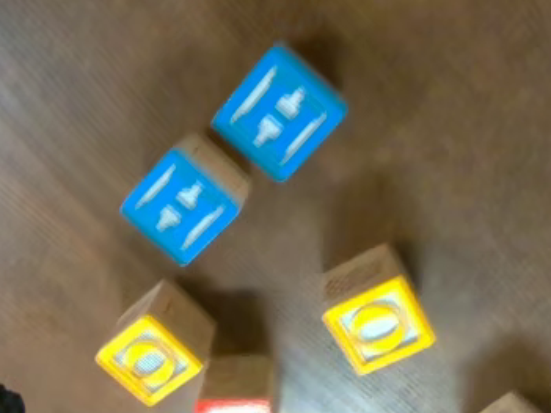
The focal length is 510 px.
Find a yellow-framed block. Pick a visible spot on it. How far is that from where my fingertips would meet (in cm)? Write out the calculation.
Where the fingertips would meet: at (268, 410), depth ≈ 9.5 cm
Yellow-framed block: at (390, 302), depth ≈ 17.7 cm
Ahead = object depth - fingertip depth = 17.7 - 9.5 = 8.2 cm
Right of the fingertips ≈ 4.1 cm
Down from the fingertips ≈ -0.9 cm
Total distance = √(ahead² + right² + down²) = √(8.2² + 4.1² + (-0.9)²) = 9.2 cm
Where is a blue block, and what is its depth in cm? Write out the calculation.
Pixel: (181, 208)
Edges: (146, 177), (212, 237)
Size in pixels = √((212 - 146)² + (237 - 177)²) = 89 px
Actual size ≈ 2.9 cm
Distance from the camera = focal length · actual size / size in pixels = 510 · 2.9 / 89 = 16.6 cm
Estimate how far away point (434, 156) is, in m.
0.188
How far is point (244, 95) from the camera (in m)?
0.154
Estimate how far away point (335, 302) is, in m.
0.182
